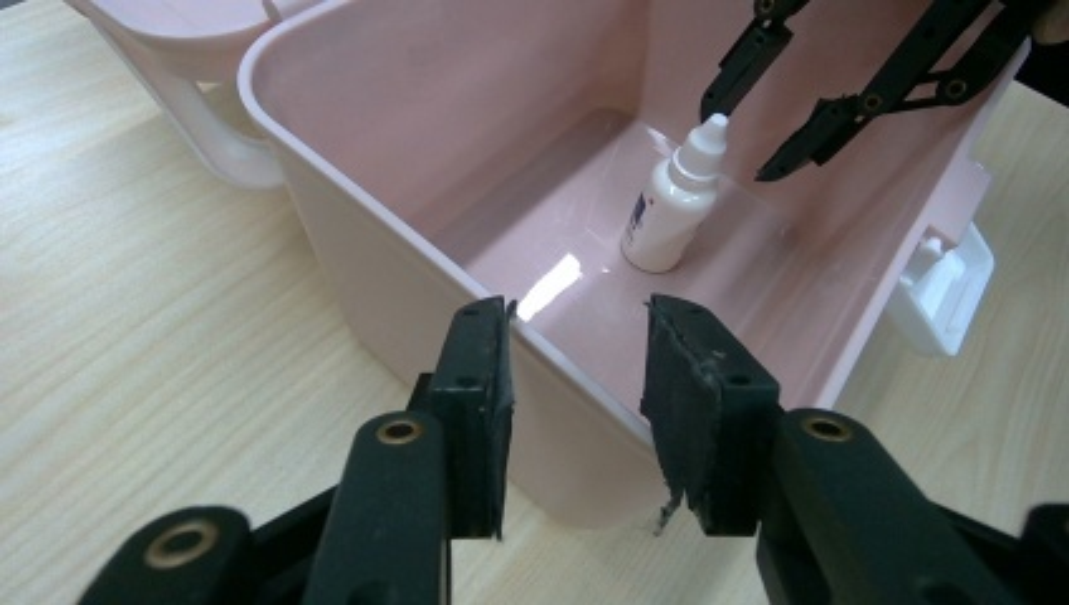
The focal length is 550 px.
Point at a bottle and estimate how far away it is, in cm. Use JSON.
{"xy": [676, 197], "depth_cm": 22.7}
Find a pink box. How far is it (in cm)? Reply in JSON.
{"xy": [472, 119], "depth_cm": 23.3}
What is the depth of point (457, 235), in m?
0.263
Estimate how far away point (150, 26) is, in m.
0.142
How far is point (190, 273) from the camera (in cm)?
24.2
